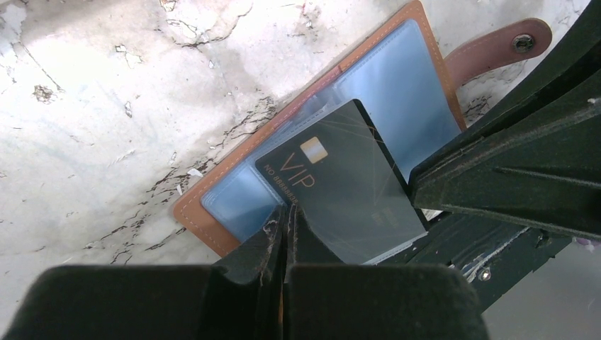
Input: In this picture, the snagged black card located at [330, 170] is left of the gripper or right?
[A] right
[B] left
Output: A
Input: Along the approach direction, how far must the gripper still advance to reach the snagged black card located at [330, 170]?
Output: 13mm.
